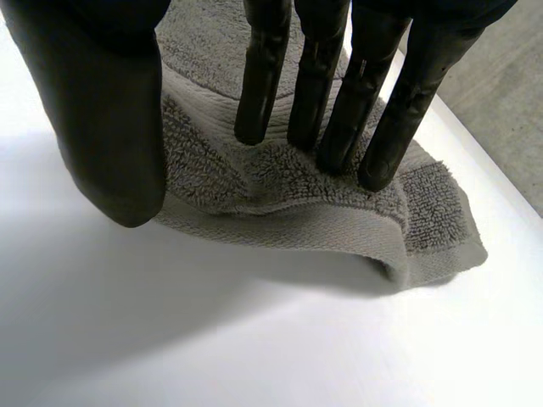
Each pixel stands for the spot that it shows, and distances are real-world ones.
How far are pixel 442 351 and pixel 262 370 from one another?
0.374 ft

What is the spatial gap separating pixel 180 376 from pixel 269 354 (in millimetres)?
38

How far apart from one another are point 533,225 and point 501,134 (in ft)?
0.612

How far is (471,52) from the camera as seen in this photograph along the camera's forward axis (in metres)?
0.636

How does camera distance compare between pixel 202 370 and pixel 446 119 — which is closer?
pixel 202 370

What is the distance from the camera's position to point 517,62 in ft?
1.925

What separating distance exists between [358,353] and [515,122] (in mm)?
625

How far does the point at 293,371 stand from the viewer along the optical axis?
0.468ft

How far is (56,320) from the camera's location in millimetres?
122

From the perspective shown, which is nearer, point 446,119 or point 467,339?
point 467,339

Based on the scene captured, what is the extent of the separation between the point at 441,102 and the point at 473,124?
0.247 ft

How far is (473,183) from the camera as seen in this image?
0.486 meters

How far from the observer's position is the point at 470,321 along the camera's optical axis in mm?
215

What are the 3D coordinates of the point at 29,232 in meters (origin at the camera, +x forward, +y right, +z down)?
(0.136, -0.098, 0.013)

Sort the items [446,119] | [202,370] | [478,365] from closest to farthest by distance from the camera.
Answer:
[202,370]
[478,365]
[446,119]

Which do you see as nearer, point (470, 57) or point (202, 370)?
point (202, 370)

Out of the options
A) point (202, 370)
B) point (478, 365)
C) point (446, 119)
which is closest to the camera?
point (202, 370)

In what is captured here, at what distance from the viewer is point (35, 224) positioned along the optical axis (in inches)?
5.46

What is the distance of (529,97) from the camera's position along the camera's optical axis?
57.8 centimetres

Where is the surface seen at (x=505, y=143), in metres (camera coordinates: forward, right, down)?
(0.607, 0.434, -0.105)

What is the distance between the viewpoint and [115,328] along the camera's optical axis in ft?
0.420

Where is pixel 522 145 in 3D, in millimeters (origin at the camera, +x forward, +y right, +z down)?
(588, 451, -99)

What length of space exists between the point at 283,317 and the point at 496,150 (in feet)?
2.098
